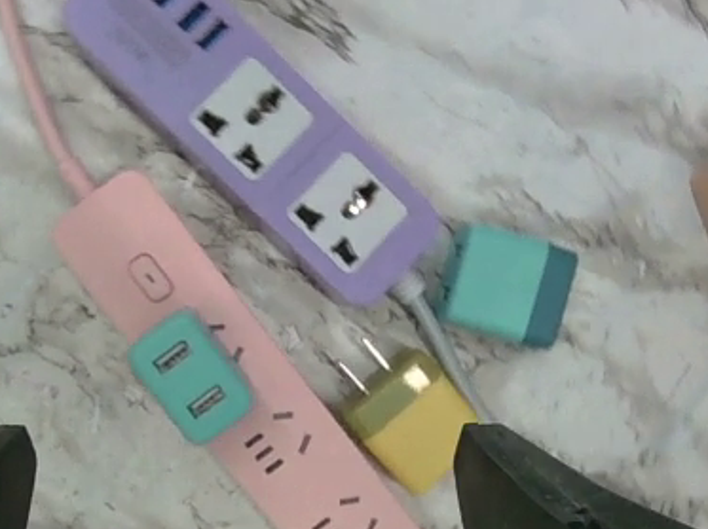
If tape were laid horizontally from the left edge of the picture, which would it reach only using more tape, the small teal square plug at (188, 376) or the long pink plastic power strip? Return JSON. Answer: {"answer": "the long pink plastic power strip"}
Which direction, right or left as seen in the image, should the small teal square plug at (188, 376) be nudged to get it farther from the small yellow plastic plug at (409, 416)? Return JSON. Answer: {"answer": "left"}
